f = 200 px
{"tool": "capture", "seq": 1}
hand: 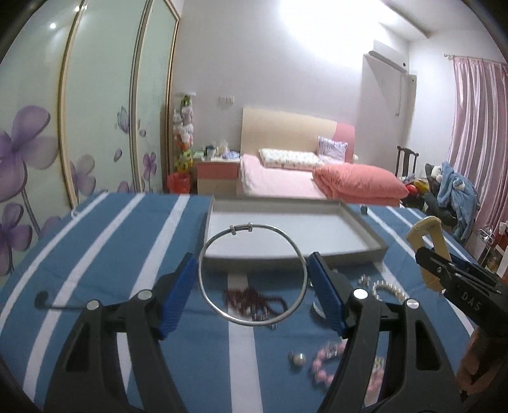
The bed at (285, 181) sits 1.59 m from the camera.
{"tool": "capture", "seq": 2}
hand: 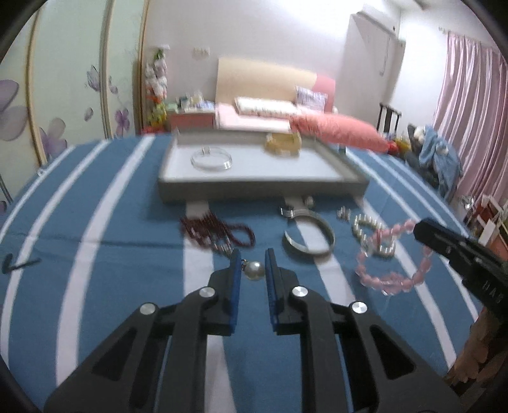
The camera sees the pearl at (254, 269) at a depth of 0.12 m.
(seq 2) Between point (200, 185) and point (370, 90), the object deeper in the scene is point (370, 90).
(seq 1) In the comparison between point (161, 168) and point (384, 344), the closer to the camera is point (384, 344).
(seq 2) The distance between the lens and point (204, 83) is 1.80 m.
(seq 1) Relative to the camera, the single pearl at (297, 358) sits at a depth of 0.15 m.
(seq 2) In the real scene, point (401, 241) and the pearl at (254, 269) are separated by 0.25 m, point to point.
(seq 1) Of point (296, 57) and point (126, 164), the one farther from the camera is point (296, 57).
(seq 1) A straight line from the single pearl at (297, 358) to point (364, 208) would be 0.50 m long.
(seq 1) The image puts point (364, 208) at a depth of 0.53 m.
